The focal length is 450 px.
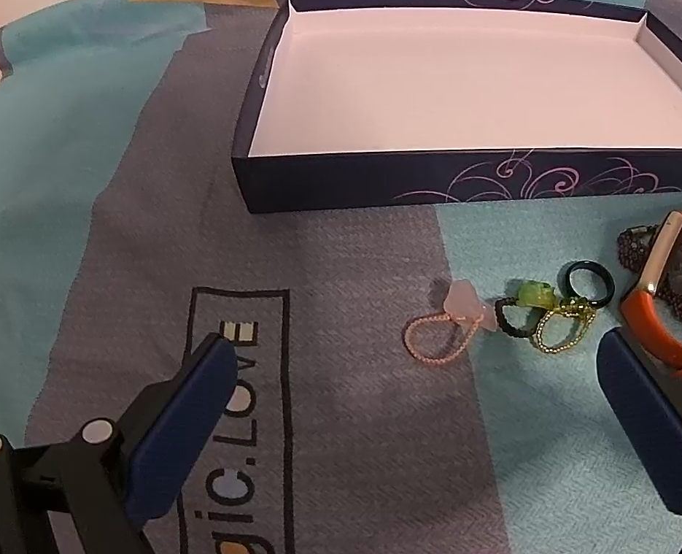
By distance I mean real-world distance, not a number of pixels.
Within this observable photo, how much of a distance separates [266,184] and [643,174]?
174 millimetres

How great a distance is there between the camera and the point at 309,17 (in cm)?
28.7

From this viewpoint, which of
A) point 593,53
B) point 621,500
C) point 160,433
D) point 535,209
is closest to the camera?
point 160,433

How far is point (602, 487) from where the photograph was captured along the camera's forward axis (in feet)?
0.384

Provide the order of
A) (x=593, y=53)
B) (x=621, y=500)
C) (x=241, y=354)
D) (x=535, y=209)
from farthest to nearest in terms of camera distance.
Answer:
(x=593, y=53), (x=535, y=209), (x=241, y=354), (x=621, y=500)

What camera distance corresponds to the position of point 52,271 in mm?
186

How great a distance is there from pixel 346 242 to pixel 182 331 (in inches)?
2.98

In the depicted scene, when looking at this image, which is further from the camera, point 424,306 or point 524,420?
point 424,306

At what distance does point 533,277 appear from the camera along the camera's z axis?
16.7 centimetres

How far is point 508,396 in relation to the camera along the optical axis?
141mm

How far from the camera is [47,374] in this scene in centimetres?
15.6

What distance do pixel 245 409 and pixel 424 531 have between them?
0.228 feet

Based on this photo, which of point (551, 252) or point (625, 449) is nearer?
point (625, 449)

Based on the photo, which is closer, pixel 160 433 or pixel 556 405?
pixel 160 433

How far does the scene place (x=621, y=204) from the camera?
0.603 feet

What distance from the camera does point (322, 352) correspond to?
0.158 metres

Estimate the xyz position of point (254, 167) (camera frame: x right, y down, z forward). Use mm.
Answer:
(-35, -43, 175)

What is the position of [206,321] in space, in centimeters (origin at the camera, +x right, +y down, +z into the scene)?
(-5.2, 1.8, 16.8)

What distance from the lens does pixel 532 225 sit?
18.3 centimetres

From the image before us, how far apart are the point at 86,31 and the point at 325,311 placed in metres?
0.389

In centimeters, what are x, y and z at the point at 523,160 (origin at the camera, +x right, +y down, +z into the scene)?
(7.4, -4.7, 16.8)

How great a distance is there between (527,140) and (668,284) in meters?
0.106

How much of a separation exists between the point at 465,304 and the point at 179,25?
362mm
